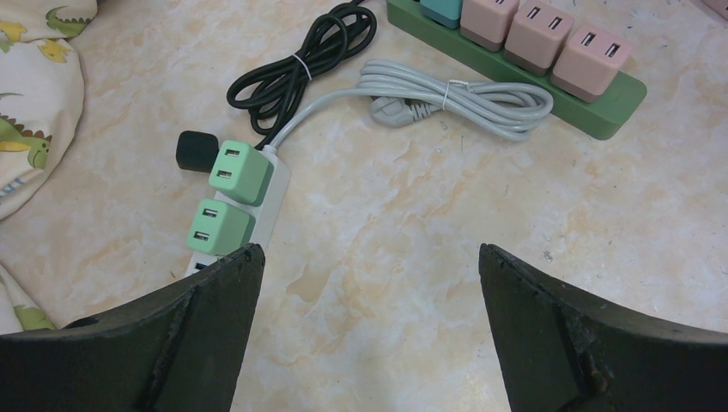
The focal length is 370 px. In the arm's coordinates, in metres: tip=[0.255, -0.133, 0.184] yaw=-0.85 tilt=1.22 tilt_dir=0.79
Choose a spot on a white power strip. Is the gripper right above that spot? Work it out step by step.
White power strip: pixel (263, 212)
Where the gripper would land: (410, 298)
Gap right in the image ≈ -0.122 m
Gap up in the image ≈ 0.072 m
Image right, in the arm's axes = (cos(yaw), sin(yaw)) = (cos(-0.85), sin(-0.85)) = (0.660, -0.751)
Image up, in the arm's axes = (-sin(yaw), cos(yaw)) = (0.751, 0.660)
Move = gap right × image right + gap up × image up = -0.122 × (0.660, -0.751) + 0.072 × (0.751, 0.660) = (-0.026, 0.139) m
Goal = tip + move = (0.255, -0.133) + (-0.026, 0.139) = (0.229, 0.006) m
Length of the move = √((-0.026)² + 0.139²) = 0.141 m
Lined up (within 0.02 m)? 0.141 ≥ 0.02, so no
